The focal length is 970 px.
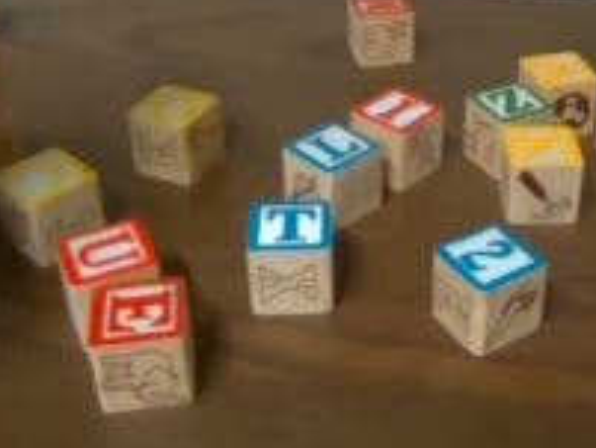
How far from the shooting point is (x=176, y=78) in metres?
0.512

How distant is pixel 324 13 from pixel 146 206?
20.5cm

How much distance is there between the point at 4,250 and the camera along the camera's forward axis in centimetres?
40.4

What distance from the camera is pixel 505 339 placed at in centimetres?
34.2

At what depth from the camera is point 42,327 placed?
36.7 cm

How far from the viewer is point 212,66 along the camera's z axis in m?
0.523

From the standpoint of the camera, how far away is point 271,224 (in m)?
0.356

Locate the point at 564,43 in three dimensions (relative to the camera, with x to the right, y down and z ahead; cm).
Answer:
(15.2, -10.3, 52.7)

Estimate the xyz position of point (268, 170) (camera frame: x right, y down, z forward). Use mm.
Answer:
(-12, -25, 438)

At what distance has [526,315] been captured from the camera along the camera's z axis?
0.340m

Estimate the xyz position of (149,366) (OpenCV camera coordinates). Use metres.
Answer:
(-0.045, 0.044, 0.320)

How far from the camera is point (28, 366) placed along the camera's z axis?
351 mm

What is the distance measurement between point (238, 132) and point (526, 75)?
0.140m

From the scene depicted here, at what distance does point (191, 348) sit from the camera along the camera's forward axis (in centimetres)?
32.4
